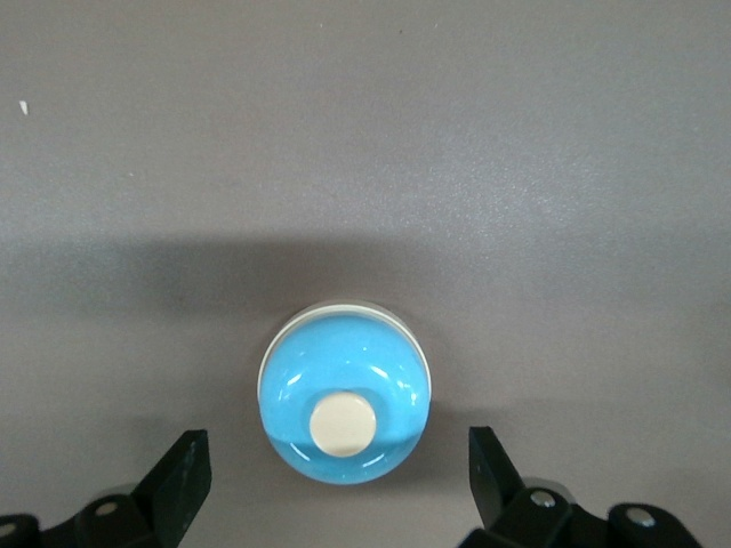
> Of the two, the spot at (524, 30) and the blue bell at (345, 394), which is closest to the camera?
the blue bell at (345, 394)
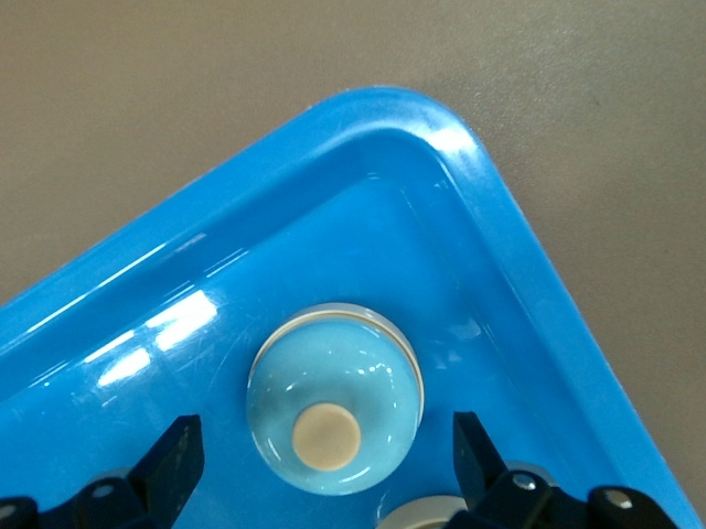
> Of the two, the spot at (684, 68) and the blue bell at (334, 398), which is closest to the camera?
the blue bell at (334, 398)
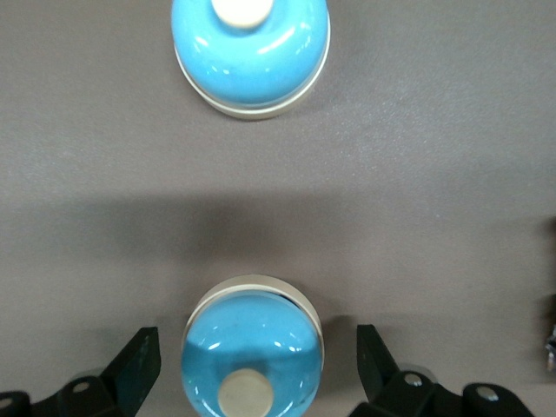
> Of the two, the spot at (98, 217) and the blue bell at (253, 348), which is closest to the camera?
the blue bell at (253, 348)
